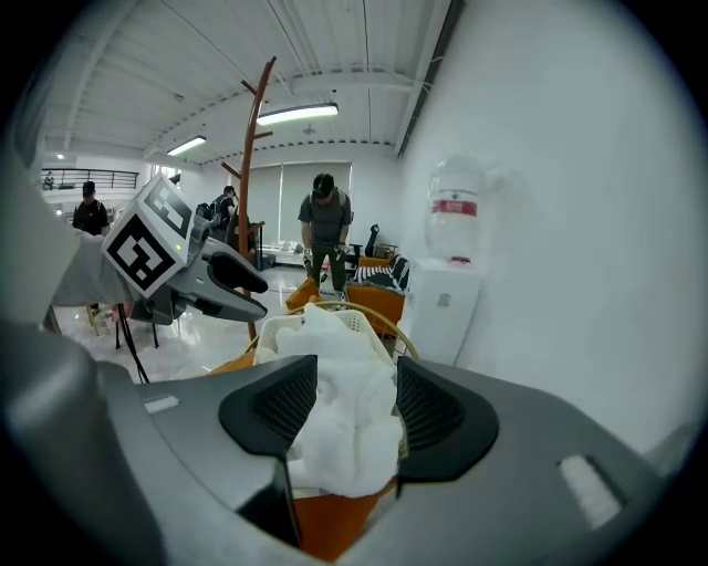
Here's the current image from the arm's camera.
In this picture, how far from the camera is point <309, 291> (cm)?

The range from the camera to point <309, 291> is 164.2 centimeters.

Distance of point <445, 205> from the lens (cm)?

Relative to the camera, point <445, 205> sits at a depth of 63.6 centimeters.

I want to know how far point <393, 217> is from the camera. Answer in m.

In camera coordinates, point <393, 217> has a depth of 3.369 meters.

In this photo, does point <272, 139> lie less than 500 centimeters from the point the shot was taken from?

Yes

